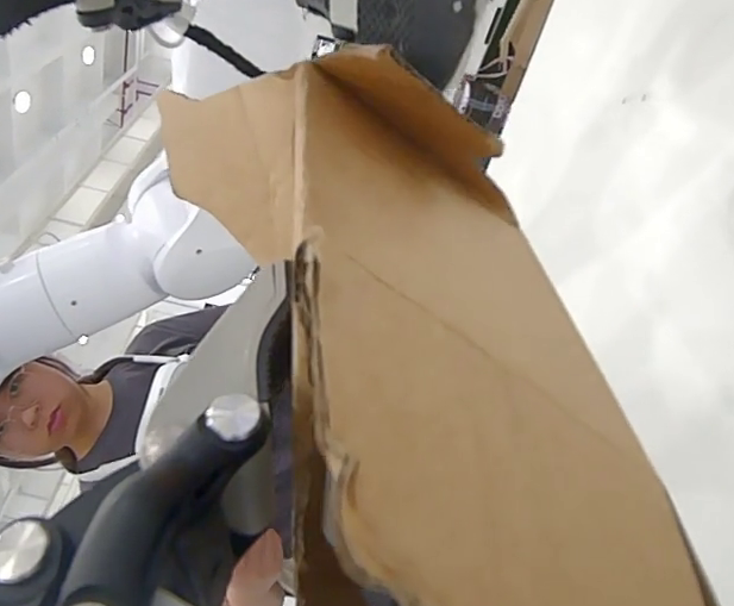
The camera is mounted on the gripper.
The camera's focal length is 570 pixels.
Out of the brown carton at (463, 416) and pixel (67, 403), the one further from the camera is pixel (67, 403).
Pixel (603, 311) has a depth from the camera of 383 mm.
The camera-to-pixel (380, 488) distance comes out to 63 mm.
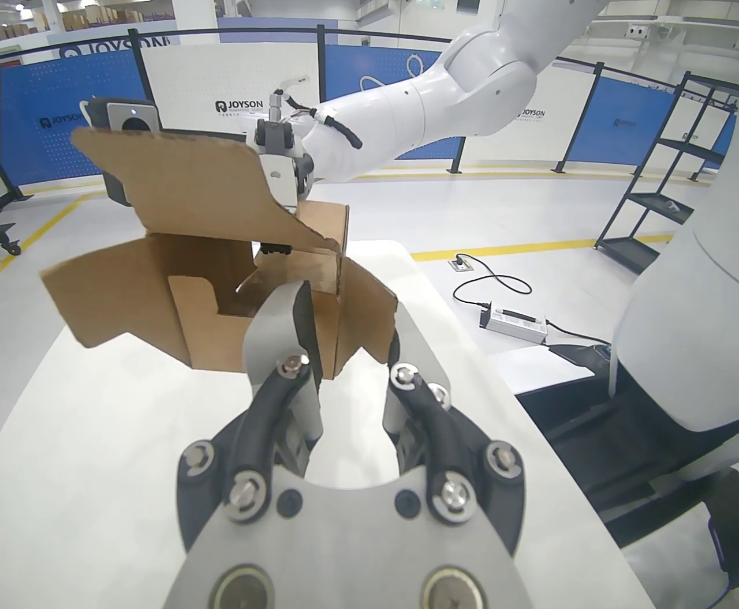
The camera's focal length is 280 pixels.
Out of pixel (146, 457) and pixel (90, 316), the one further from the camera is pixel (146, 457).
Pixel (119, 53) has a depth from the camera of 1930 mm.
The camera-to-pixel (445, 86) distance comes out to 319 mm.
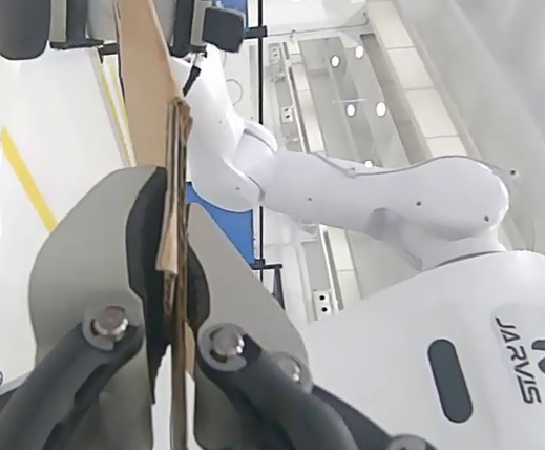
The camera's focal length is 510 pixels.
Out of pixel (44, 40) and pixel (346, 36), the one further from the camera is pixel (346, 36).
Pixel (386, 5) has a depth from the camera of 5944 mm.
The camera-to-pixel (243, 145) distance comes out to 576 mm.
